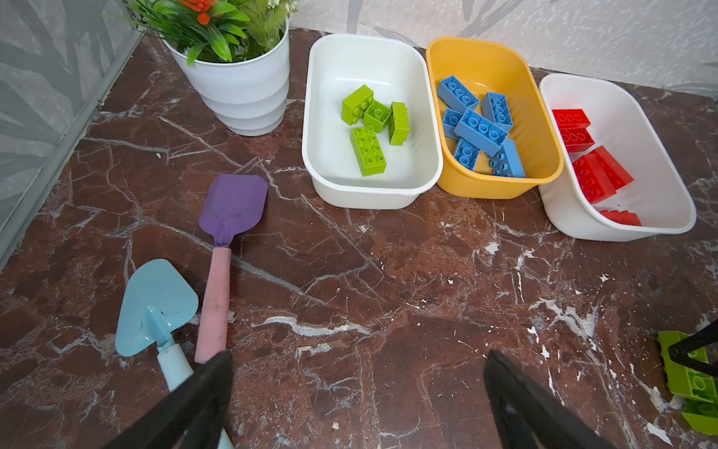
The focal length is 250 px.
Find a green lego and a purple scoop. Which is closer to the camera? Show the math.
Green lego: at (367, 150), depth ≈ 34.0 cm
Purple scoop: at (230, 216), depth ≈ 27.9 cm
Comparison: 27.9 < 34.0
Closer: purple scoop
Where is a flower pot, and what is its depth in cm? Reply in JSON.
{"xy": [243, 91], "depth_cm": 27.4}
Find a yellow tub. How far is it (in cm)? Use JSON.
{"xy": [487, 66], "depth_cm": 42.2}
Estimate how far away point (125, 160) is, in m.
0.32
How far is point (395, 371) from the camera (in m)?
0.27
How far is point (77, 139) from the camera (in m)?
0.32
